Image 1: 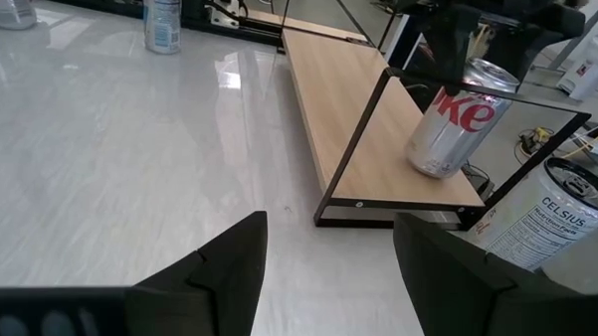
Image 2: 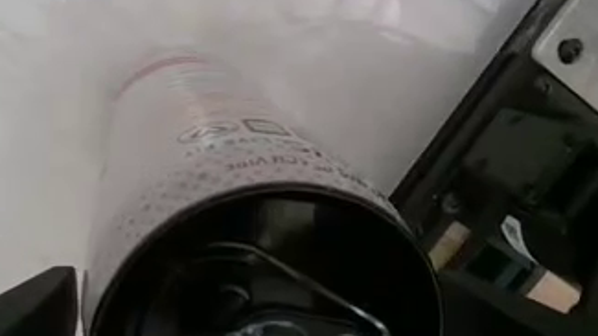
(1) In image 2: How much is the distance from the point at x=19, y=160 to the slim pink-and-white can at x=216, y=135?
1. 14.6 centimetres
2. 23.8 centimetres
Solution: 1. 14.6 centimetres
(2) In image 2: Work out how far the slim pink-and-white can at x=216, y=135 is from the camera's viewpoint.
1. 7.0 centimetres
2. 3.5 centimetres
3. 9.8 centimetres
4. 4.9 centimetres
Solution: 3. 9.8 centimetres
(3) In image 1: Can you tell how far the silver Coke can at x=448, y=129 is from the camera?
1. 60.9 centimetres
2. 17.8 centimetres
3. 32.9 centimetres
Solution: 3. 32.9 centimetres
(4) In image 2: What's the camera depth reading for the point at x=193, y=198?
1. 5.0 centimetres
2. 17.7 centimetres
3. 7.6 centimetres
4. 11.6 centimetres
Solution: 3. 7.6 centimetres
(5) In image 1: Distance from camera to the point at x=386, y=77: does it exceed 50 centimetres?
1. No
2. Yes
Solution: 1. No
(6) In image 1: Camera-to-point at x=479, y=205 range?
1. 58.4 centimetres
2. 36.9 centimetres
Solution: 2. 36.9 centimetres
